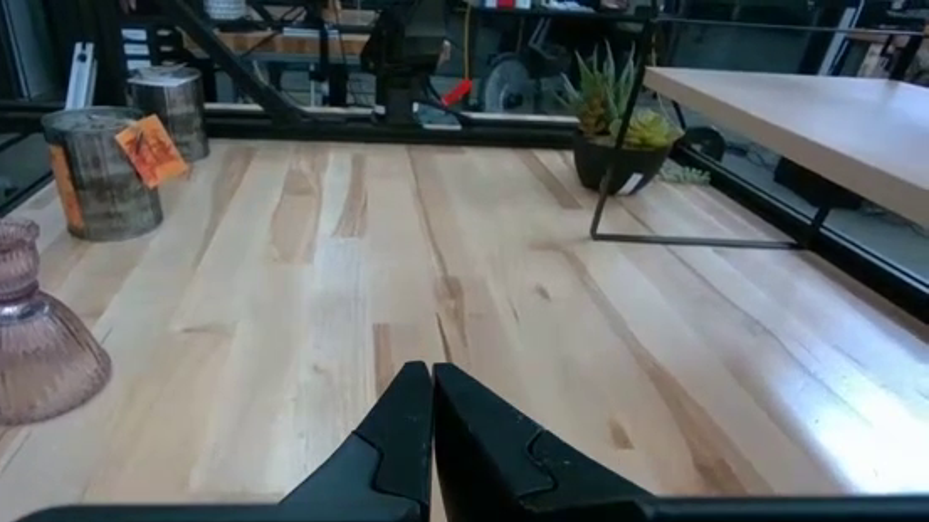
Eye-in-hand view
**Question:** Do you know how wide the orange paper tag @ (x=146, y=143) is? In cm, please.
**Answer:** roughly 3.4 cm

**Question:** What's the camera depth reading for the orange paper tag @ (x=146, y=143)? In cm, please.
**Answer:** roughly 42.5 cm

